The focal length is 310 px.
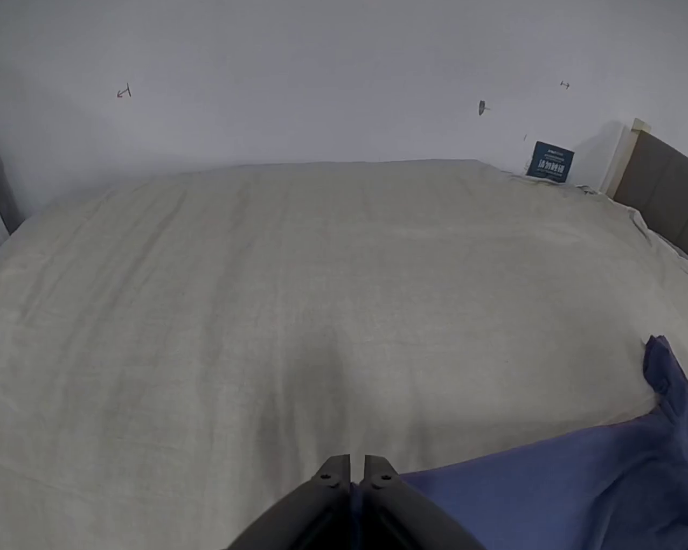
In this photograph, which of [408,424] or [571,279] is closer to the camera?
[408,424]

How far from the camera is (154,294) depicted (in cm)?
35.6

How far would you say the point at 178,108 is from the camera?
0.68m

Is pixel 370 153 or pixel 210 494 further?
pixel 370 153

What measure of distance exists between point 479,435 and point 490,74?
89.0 centimetres

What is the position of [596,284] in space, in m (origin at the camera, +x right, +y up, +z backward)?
(0.430, 0.003, -0.407)

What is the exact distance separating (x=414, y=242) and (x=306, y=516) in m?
0.43

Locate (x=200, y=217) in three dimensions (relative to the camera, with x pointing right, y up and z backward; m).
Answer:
(-0.260, 0.112, -0.516)

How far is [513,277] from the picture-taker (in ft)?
1.33

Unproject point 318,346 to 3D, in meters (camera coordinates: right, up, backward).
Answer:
(-0.027, -0.072, -0.303)

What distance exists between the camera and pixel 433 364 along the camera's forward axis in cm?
29.0

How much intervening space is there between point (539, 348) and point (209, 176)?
29.71 inches

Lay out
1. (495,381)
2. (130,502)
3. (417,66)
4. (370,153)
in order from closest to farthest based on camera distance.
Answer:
1. (130,502)
2. (495,381)
3. (417,66)
4. (370,153)

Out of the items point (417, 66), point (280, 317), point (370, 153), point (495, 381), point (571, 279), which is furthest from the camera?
point (370, 153)

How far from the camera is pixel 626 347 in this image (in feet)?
1.00

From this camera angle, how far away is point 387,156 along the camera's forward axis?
2.736 ft

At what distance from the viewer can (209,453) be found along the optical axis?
0.21m

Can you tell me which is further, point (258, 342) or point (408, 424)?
point (258, 342)

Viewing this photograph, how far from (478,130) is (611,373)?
753 mm

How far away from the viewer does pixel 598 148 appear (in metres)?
0.79

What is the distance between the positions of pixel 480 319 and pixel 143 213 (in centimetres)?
64.5

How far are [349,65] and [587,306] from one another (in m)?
0.74

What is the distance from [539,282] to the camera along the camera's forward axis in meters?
0.40
